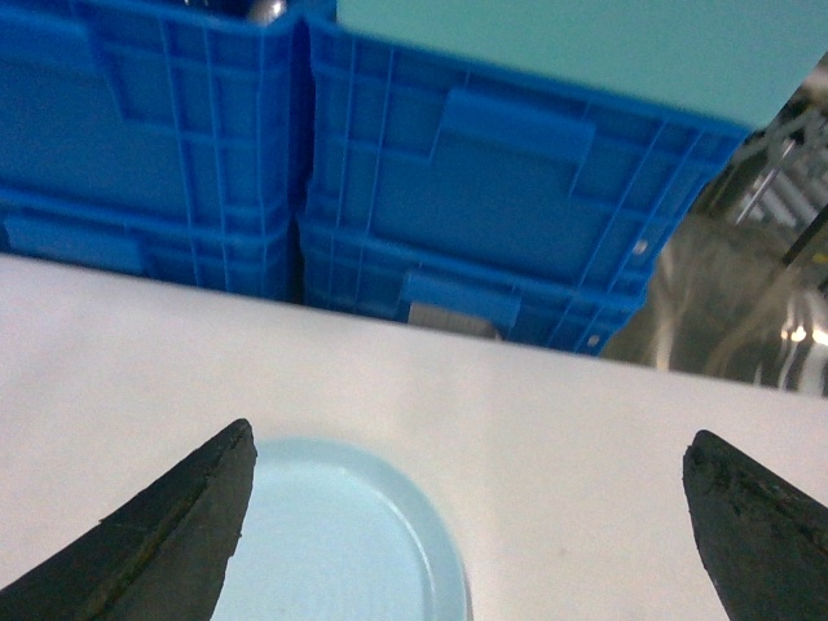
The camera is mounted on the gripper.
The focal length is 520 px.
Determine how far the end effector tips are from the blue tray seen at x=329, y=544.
I'd put it at 0.232 meters.

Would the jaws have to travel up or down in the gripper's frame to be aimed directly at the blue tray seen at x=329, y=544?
You'd move down.

